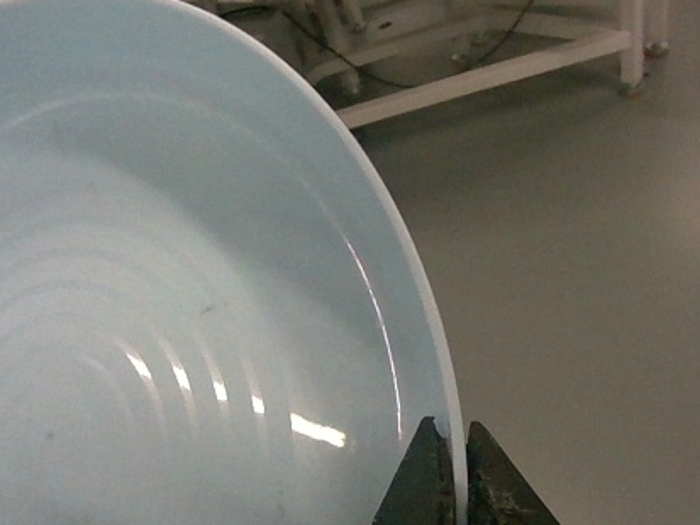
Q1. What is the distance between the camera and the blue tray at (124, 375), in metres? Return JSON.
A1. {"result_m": 0.134}

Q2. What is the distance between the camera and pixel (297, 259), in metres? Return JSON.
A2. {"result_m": 0.118}

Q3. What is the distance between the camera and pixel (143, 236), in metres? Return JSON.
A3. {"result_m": 0.140}

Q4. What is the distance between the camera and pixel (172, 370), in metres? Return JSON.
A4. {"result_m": 0.128}

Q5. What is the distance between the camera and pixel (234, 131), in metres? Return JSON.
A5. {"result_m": 0.127}

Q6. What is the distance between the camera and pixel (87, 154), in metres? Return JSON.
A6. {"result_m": 0.145}

